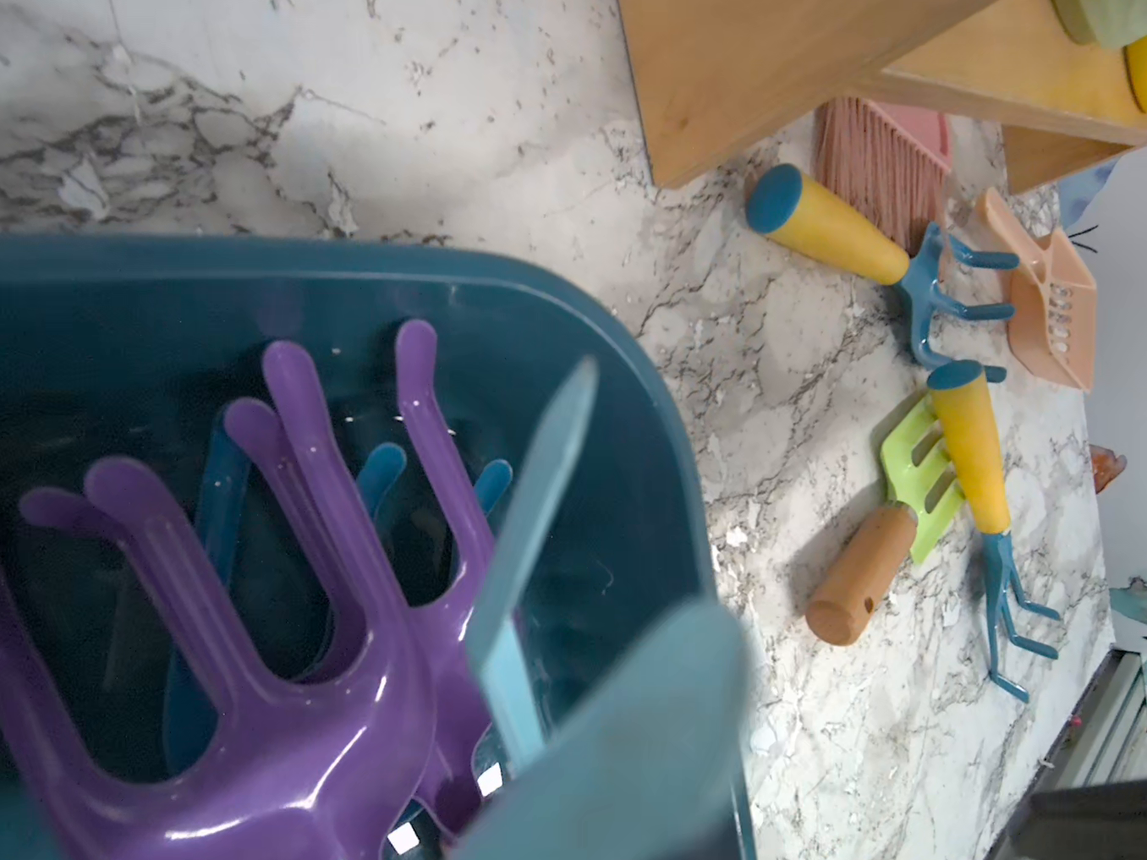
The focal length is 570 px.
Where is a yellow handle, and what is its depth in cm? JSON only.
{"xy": [958, 390], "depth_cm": 30.0}
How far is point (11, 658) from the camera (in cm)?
10.2
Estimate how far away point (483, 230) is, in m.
0.18
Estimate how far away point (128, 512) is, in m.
0.10
